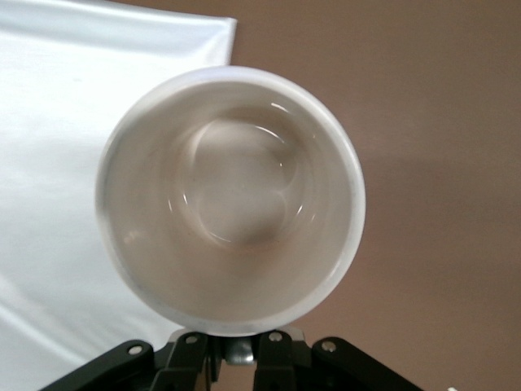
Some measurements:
[request] Any idea how wide the cup is (cm)? Digits only.
[reply] 10.7
[request] Which of these is closer to the viewer: the cup or the cloth?
[reply] cup
[request] Compute the norm of the vector from the cloth at pixel column 80, row 60 to the cup at pixel column 230, row 193. Give it in cm. Digits only.
[reply] 25.6
